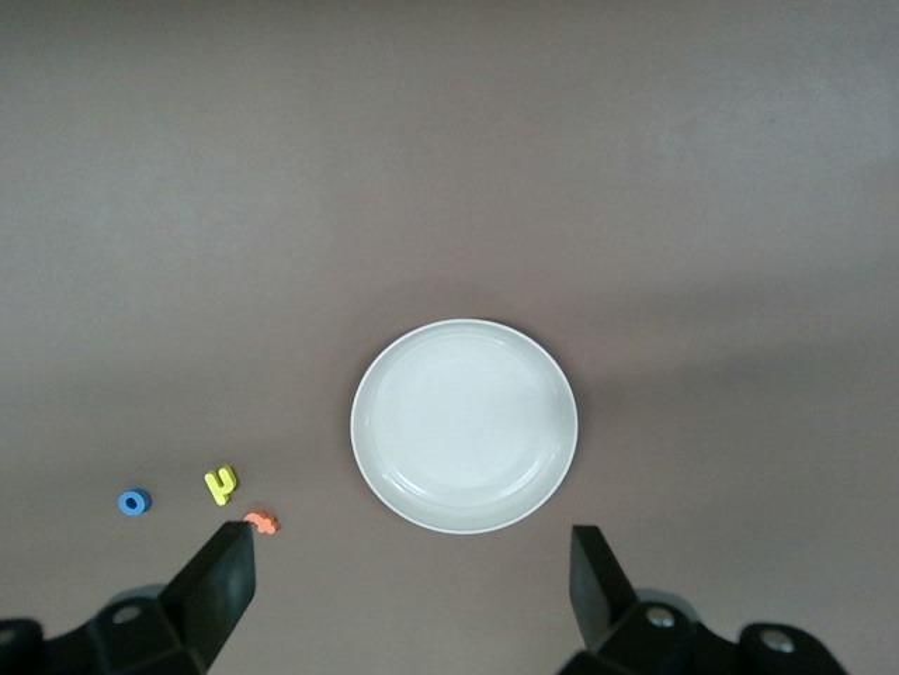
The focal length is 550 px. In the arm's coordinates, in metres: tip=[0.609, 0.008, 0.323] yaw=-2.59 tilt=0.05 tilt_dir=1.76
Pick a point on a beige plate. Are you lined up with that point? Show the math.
Beige plate: pixel (464, 425)
Where the gripper would land: (443, 348)
Offset right in the image ≈ 0.017 m
Offset up in the image ≈ -0.072 m
Image right, in the arm's axes = (cos(yaw), sin(yaw)) = (cos(-2.59), sin(-2.59)) = (-0.852, -0.524)
Image up, in the arm's axes = (-sin(yaw), cos(yaw)) = (0.524, -0.852)
Move = offset right × image right + offset up × image up = 0.017 × (-0.852, -0.524) + (-0.072) × (0.524, -0.852) = (-0.052, 0.052) m
New position = tip + move = (0.609, 0.008) + (-0.052, 0.052) = (0.557, 0.060) m
Distance to move = √((-0.052)² + 0.052²) = 0.074 m
Lined up (within 0.02 m)? 0.074 ≥ 0.02, so no
